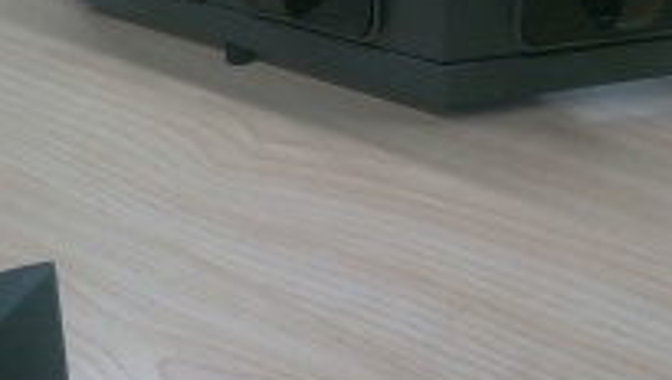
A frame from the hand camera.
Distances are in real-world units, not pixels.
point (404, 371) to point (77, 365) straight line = 0.105 m
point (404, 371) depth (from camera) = 0.216 m
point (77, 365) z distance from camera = 0.226 m
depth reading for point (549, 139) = 0.315 m
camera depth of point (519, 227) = 0.269 m
